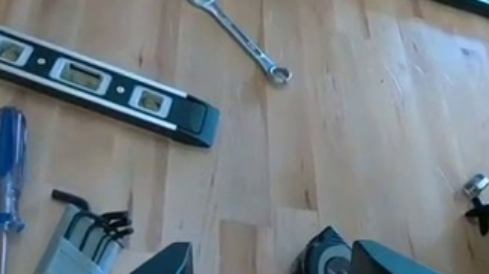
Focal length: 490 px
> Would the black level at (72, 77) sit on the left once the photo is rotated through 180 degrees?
no
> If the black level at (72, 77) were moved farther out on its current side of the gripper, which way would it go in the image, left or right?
left
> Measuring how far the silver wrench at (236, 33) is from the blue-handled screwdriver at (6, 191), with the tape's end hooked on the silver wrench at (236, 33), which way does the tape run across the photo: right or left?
left
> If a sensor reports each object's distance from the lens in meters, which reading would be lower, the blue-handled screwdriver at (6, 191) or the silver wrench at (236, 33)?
the blue-handled screwdriver
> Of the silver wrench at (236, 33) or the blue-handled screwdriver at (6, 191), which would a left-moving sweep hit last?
the blue-handled screwdriver
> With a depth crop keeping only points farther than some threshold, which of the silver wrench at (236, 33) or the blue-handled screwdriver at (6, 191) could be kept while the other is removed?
the silver wrench
